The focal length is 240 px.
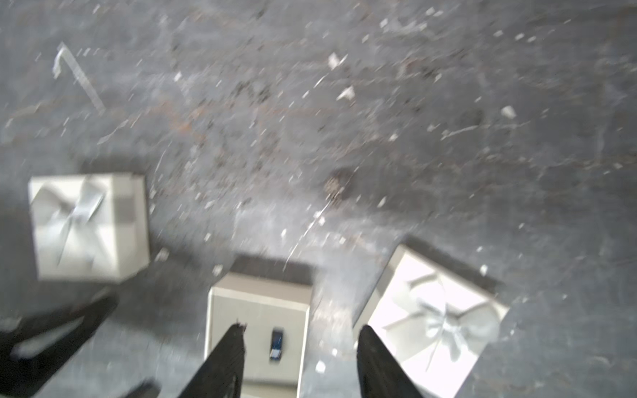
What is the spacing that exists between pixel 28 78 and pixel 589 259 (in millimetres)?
469

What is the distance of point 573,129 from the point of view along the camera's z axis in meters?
0.174

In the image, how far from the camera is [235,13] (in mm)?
184

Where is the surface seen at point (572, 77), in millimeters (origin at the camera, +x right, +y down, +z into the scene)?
(168, -76, 172)

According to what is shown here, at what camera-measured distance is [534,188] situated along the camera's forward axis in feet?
0.586

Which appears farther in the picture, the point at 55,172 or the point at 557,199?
the point at 55,172

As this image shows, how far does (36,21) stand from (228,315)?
0.293m

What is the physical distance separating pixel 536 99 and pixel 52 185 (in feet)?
1.156

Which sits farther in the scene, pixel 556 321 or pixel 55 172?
pixel 55 172

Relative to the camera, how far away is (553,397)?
0.187 m

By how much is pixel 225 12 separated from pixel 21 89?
0.202m

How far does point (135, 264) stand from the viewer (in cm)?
19.1

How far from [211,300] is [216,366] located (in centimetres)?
12.9

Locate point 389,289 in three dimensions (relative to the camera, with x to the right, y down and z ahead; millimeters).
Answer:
(48, 58, 170)

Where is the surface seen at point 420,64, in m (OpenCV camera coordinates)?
(0.072, -0.090, 0.177)

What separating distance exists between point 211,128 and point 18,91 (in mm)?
190

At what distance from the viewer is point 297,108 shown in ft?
0.609

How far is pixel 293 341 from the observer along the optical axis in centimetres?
19.9

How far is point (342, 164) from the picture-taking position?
0.186 meters

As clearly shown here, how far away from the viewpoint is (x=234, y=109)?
18.9 centimetres
